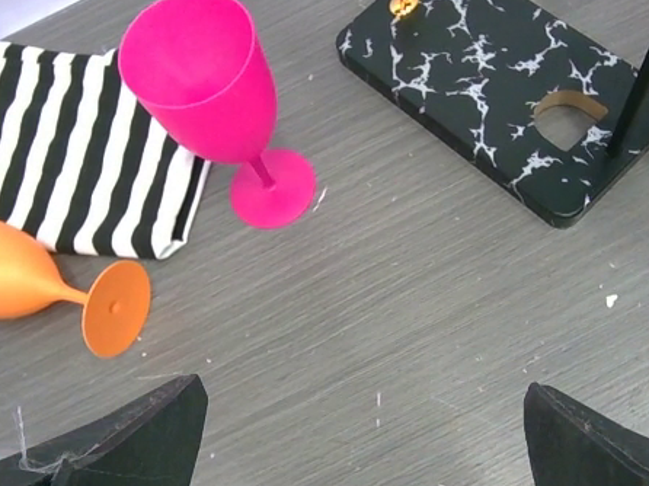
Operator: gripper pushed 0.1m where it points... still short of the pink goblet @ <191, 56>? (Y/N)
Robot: Y
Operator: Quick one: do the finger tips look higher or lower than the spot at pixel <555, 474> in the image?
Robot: The finger tips are higher in the image.
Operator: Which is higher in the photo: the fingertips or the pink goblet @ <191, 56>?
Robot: In the photo, the pink goblet @ <191, 56> appears higher than the fingertips.
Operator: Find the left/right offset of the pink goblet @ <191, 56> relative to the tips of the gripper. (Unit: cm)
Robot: My estimate is 11.6cm to the left.
